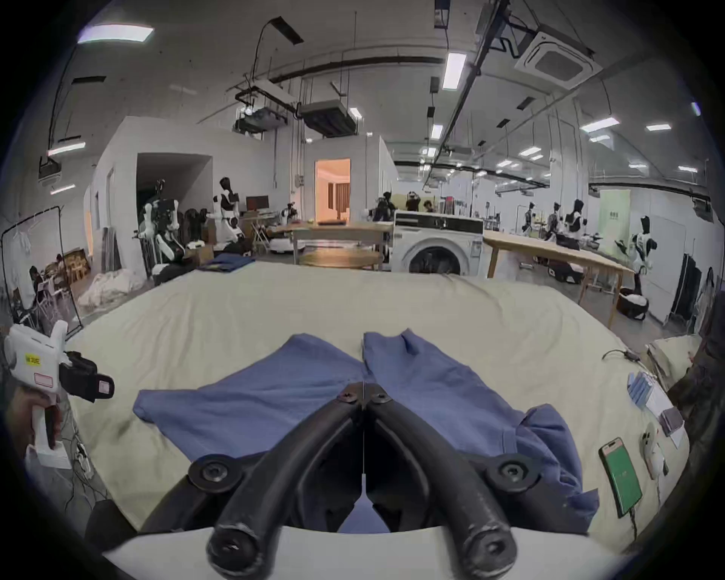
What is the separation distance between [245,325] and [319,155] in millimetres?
6728

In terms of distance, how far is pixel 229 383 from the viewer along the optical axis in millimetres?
319

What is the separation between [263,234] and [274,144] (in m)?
3.297

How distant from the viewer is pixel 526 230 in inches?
190.61

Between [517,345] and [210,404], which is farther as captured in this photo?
[517,345]

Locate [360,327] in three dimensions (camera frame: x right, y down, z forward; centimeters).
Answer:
(-0.6, 9.4, 53.6)

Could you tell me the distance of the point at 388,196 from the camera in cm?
492.7

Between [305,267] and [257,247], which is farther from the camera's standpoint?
[257,247]

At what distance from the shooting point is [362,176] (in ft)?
18.836

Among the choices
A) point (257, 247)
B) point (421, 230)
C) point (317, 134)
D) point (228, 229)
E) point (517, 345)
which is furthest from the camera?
point (317, 134)

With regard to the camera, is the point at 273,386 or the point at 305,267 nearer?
the point at 273,386

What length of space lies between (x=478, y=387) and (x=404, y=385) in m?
0.129

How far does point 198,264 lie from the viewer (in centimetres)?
247.1

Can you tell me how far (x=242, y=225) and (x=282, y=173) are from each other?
7.720ft

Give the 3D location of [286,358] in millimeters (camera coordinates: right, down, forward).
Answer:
(-151, 135, 396)

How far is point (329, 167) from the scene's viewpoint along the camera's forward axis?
20.161ft

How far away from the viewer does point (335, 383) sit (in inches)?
13.36

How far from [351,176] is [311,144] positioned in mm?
1730

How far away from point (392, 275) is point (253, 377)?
2.462 feet

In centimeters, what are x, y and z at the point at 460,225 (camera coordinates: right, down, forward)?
(61.3, -40.3, 122.2)

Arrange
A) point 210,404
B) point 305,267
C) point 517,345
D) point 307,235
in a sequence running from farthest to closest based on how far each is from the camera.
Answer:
point 307,235, point 305,267, point 517,345, point 210,404

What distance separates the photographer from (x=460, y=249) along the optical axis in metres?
1.275

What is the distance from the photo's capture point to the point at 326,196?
652.4 cm
